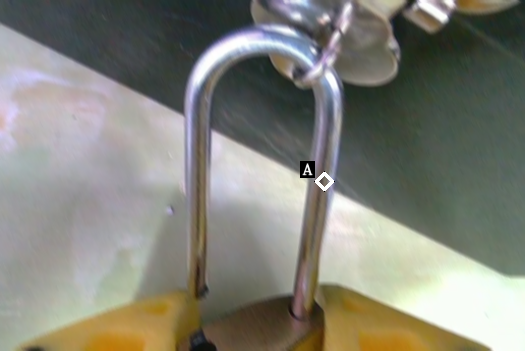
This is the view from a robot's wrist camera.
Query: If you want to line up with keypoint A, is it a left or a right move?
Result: right
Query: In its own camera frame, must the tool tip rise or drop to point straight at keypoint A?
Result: up
